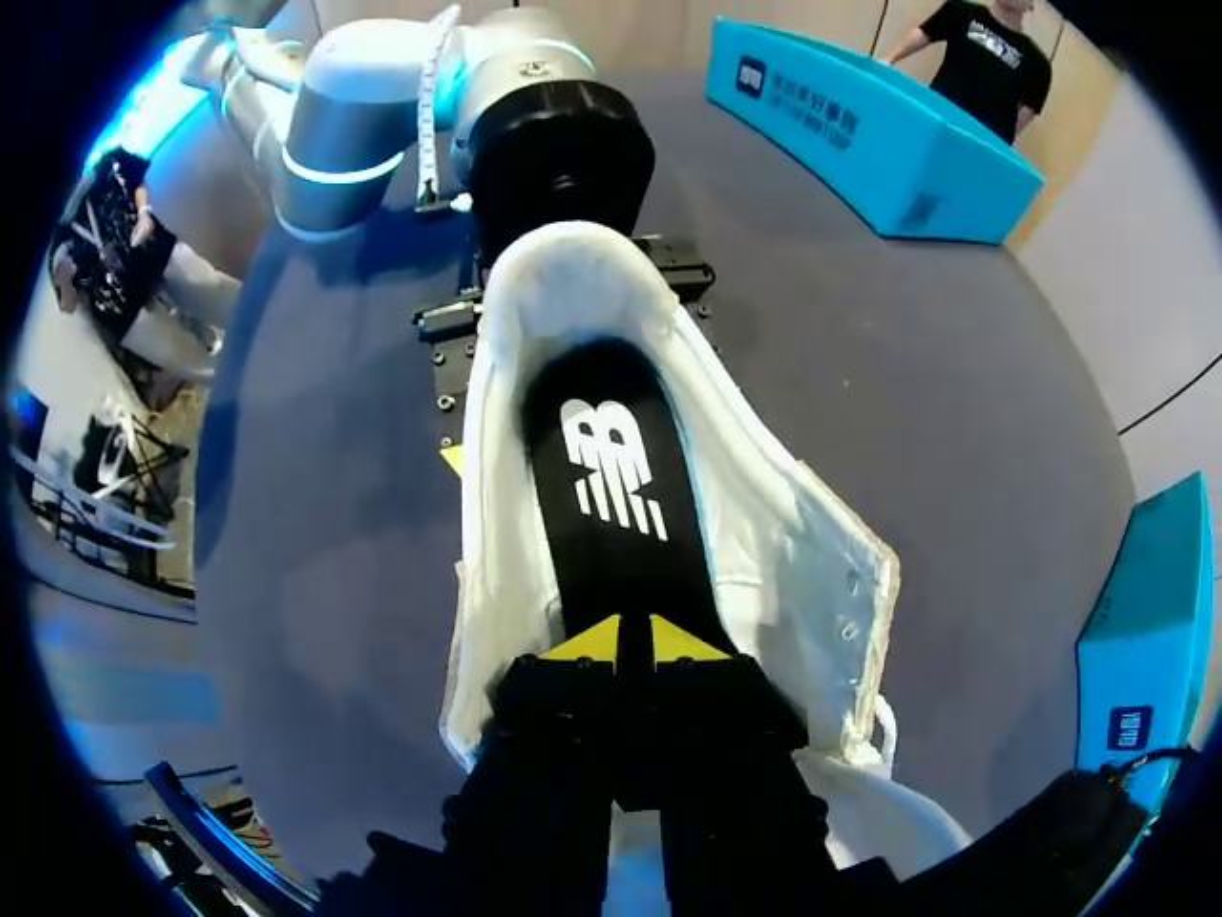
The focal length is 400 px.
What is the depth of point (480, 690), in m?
0.076
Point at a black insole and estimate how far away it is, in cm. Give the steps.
Location: (613, 482)
Opposite edges: (545, 526), (691, 489)
Size in pixels = sqrt((691 - 545)**2 + (526 - 489)**2) = 151 px
Actual size ~ 4.6 cm
Distance from the camera = focal length * actual size / size in pixels = 400 * 4.6 / 151 = 12.2 cm
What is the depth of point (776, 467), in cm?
10.3
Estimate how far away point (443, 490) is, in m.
0.185
